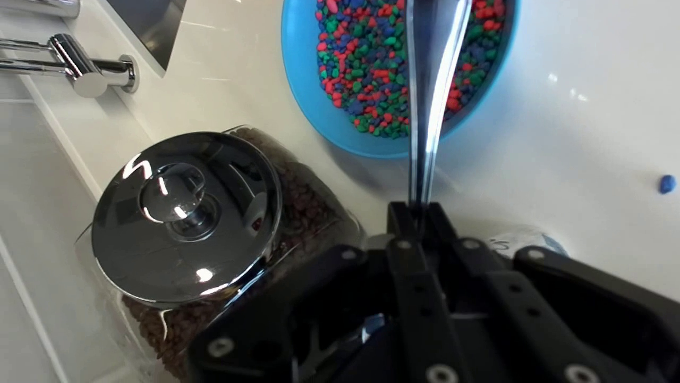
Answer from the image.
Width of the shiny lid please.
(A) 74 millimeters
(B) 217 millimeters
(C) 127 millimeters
(C) 127 millimeters
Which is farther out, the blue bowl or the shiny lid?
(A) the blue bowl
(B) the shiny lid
(A) the blue bowl
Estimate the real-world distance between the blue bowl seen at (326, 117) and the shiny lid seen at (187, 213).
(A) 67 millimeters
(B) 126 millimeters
(B) 126 millimeters
